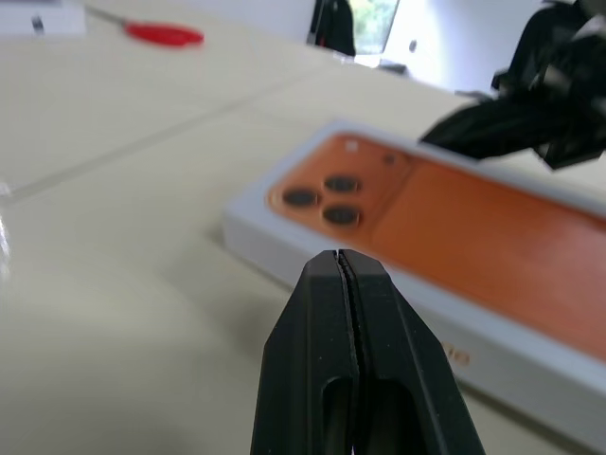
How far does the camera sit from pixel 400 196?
0.524 feet

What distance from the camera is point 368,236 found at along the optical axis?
0.452 feet

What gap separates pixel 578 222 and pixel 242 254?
15.6 centimetres

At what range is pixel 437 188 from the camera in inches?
6.64

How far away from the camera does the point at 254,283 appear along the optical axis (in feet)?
0.53

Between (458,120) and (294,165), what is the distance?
9.8 centimetres

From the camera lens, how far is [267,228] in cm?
13.7

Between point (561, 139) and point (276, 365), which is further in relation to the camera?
point (561, 139)

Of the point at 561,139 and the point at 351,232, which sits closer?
the point at 351,232

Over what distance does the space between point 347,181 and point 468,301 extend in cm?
7.3

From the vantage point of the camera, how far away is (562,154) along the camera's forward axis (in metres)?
0.21

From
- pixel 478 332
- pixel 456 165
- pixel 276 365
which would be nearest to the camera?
pixel 276 365

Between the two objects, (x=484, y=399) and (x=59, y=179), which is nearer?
(x=484, y=399)

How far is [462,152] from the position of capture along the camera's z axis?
20.2 cm

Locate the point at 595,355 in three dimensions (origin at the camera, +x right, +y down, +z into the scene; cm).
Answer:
(8.8, 3.9, 11.1)

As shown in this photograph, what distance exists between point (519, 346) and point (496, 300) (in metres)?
0.01

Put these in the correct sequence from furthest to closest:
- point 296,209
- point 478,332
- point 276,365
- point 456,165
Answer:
1. point 456,165
2. point 296,209
3. point 478,332
4. point 276,365

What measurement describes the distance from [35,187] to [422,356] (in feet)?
0.66

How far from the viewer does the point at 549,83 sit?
18.7 centimetres

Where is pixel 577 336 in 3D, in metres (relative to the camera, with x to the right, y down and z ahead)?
(0.085, 0.034, 0.114)

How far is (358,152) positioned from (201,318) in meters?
0.11

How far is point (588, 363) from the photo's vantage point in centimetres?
10.9

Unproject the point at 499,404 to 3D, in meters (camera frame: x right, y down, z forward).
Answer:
(0.070, 0.063, 0.130)
